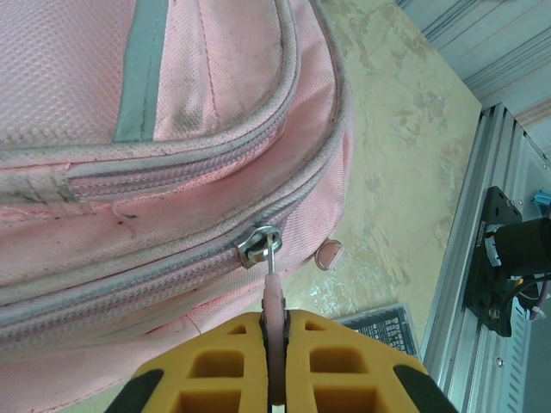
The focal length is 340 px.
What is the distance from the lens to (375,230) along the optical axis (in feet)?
1.111

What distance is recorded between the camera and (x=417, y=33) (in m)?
0.515

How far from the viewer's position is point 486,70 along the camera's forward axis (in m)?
0.563

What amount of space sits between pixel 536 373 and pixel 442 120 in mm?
340

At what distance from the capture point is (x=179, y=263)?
0.395 feet

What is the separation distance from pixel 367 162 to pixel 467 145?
226mm

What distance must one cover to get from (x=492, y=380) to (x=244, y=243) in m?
0.381

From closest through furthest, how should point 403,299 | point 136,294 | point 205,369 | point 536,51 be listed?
point 205,369 < point 136,294 < point 403,299 < point 536,51

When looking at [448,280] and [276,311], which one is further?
[448,280]

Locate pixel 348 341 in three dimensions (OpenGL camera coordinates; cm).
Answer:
(1.6, -2.9, -7.2)

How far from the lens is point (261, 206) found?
13.5 cm

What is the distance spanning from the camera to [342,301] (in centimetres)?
29.1

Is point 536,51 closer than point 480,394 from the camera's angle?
No

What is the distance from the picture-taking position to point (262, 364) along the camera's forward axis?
0.212ft

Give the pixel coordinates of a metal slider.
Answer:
(256, 244)

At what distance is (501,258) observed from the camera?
388 millimetres

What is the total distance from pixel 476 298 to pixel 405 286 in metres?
0.105

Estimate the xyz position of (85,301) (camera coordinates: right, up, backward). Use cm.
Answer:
(-6.1, -3.1, -10.9)
